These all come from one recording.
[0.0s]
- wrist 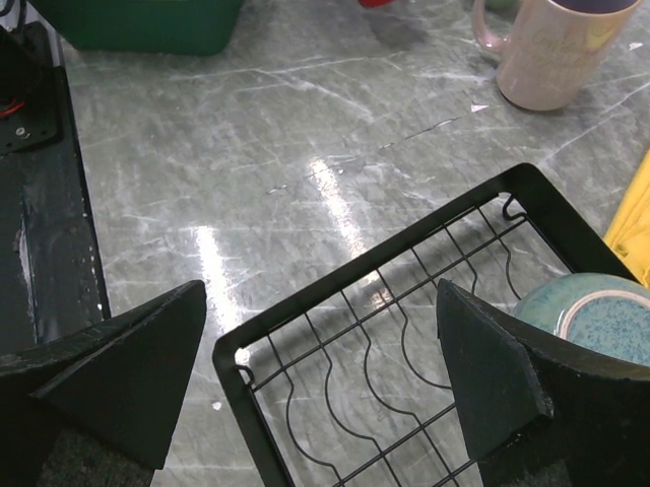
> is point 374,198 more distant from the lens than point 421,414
yep
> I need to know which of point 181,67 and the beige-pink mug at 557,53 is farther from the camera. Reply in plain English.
Point 181,67 is the farther one.
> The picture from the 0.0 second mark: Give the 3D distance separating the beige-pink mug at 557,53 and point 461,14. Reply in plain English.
That's roughly 174 mm.
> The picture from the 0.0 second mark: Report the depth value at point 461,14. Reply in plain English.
Looks like 473 mm.
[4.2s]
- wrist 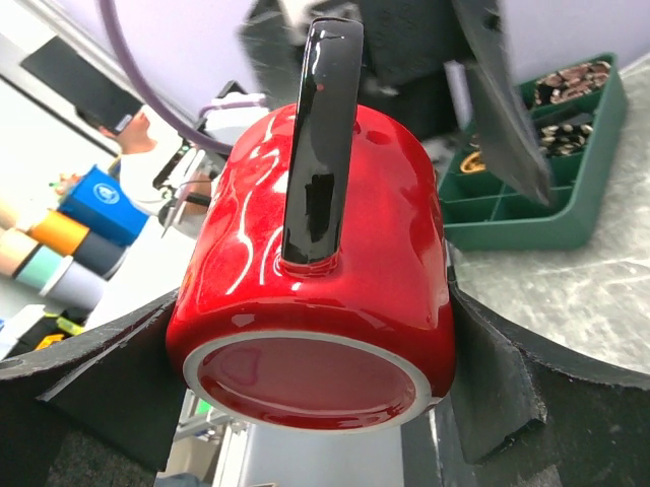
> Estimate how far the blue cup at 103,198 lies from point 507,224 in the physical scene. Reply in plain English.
Best guess: 2623 mm.
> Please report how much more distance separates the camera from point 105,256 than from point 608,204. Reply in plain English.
Roughly 1898 mm farther from the camera.
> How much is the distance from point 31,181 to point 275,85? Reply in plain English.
About 3070 mm.
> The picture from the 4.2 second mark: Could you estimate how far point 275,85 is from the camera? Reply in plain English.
Somewhere near 189 mm.
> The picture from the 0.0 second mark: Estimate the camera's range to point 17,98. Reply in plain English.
The camera is 459 mm from point 17,98.
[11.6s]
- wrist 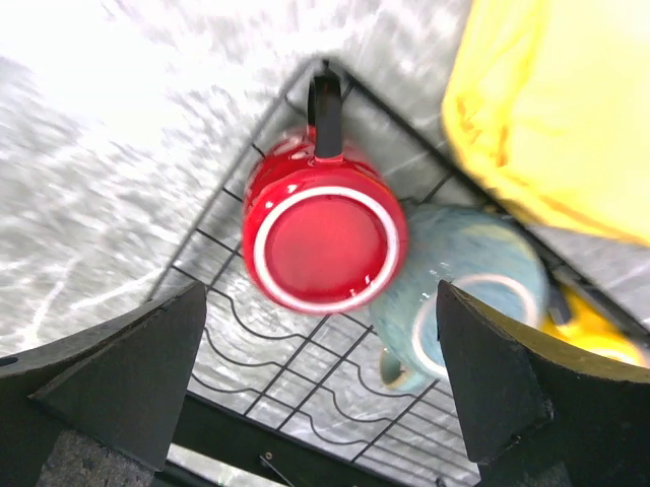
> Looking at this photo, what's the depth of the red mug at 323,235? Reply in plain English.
Around 190 mm.
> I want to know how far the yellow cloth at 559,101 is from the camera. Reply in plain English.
Somewhere near 249 mm.
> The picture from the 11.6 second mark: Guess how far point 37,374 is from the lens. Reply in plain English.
Point 37,374 sits about 66 mm away.
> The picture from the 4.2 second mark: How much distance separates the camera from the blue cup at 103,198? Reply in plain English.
The depth is 2521 mm.
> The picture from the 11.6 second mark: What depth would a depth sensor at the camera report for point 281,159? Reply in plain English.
Close to 202 mm.
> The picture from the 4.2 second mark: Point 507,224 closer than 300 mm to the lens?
nope
